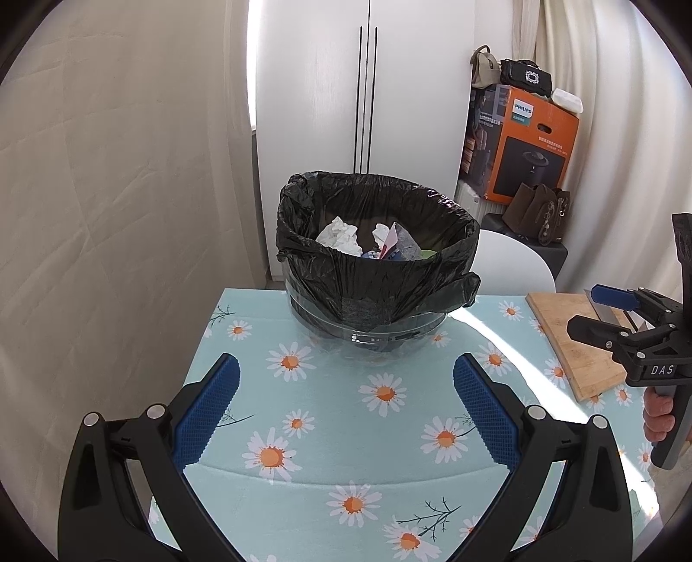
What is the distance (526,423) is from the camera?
59 millimetres

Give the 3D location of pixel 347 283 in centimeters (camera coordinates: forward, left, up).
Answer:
(23.3, -0.1, -0.3)

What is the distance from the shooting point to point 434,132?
1.062 m

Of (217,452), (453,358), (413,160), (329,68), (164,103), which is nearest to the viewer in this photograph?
(217,452)

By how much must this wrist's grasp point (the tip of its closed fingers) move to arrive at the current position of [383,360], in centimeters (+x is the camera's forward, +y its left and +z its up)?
(22.3, -5.2, -7.5)

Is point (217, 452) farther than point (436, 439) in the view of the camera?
No

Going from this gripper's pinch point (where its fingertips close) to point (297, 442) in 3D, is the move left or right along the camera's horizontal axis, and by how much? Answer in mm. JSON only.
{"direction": "left", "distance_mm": 54}

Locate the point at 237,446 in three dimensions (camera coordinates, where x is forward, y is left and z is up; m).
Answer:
(0.243, 0.124, -0.190)

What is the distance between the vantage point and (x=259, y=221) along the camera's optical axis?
1.344 meters

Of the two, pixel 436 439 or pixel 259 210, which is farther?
pixel 259 210

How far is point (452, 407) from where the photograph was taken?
0.964 ft

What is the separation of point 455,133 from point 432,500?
134.3 cm

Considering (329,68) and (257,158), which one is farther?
(257,158)

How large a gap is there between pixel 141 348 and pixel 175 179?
16.25 inches

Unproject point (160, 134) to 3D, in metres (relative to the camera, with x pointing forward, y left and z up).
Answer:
(0.427, 0.423, 0.334)

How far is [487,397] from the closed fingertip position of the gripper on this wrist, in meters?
0.073

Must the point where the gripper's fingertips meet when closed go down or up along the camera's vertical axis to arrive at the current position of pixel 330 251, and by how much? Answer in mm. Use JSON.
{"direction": "up", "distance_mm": 59}

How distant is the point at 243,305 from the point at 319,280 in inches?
9.37

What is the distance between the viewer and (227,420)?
0.267 meters

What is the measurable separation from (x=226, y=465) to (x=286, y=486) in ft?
0.237

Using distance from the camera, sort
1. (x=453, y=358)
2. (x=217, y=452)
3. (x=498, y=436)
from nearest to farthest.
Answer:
(x=498, y=436) → (x=217, y=452) → (x=453, y=358)

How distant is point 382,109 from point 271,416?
1200 millimetres

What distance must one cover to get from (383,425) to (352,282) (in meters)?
0.179

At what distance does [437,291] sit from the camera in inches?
8.96

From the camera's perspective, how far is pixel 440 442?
0.845ft

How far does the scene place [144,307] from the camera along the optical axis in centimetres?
45.0

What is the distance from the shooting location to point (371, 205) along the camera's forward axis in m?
0.417
